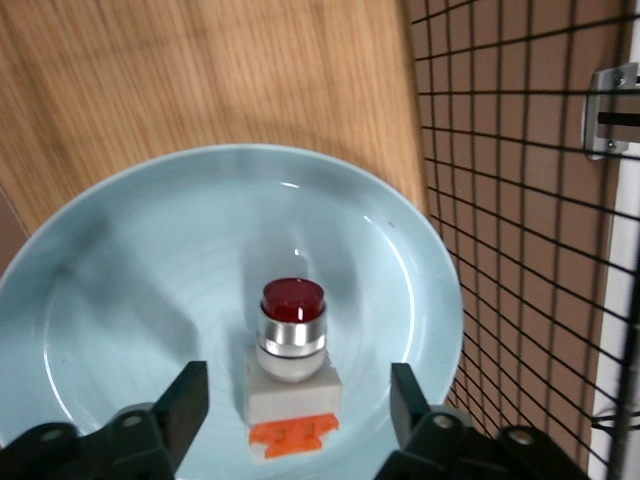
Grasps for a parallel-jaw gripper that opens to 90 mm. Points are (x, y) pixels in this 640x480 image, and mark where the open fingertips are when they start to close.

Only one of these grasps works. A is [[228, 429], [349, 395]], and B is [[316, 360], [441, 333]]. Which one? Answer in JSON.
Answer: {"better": "A", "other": "finger_hits_object"}

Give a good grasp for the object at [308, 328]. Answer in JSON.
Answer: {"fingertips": [[215, 375], [354, 357]]}

